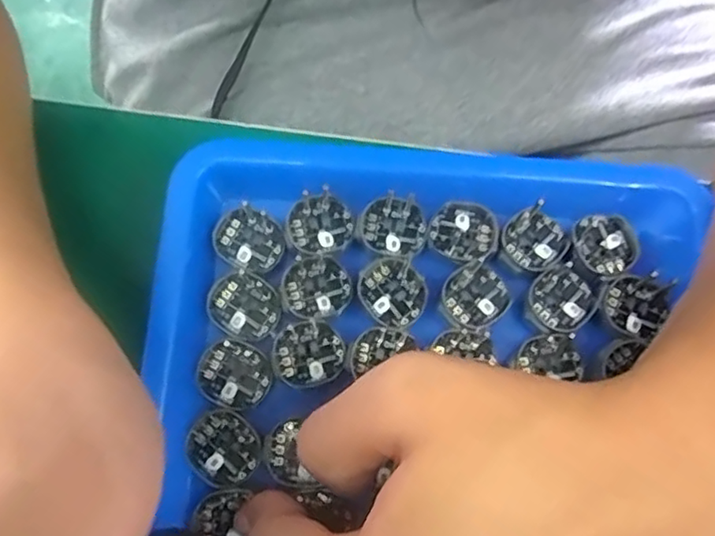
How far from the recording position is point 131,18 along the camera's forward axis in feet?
1.381

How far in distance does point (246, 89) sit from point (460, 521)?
323mm

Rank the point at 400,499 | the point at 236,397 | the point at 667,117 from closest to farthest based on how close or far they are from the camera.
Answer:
1. the point at 400,499
2. the point at 236,397
3. the point at 667,117

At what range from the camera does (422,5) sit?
40.4 centimetres

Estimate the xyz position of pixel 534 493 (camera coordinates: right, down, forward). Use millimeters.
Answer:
(42, 54, 148)

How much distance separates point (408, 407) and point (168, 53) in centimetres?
33.0

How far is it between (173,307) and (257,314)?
0.104 feet

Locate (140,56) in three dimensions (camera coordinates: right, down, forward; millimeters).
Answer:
(-146, -143, 418)

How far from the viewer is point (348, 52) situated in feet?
1.309

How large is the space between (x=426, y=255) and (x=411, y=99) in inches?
7.48

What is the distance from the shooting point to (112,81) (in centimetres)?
45.4

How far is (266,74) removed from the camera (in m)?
0.400

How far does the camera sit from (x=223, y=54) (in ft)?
1.319

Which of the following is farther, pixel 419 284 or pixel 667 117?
pixel 667 117

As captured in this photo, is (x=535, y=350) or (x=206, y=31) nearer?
(x=535, y=350)

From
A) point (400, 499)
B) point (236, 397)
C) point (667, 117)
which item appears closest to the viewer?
point (400, 499)

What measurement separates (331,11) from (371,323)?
240 mm

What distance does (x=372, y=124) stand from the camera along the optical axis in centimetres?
40.4

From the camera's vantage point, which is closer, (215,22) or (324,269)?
(324,269)

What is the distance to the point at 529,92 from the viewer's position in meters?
0.398

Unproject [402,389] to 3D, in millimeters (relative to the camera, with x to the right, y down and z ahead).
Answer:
(12, 32, 163)

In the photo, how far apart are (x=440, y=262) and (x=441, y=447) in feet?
0.352

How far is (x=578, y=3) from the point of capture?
0.410 m
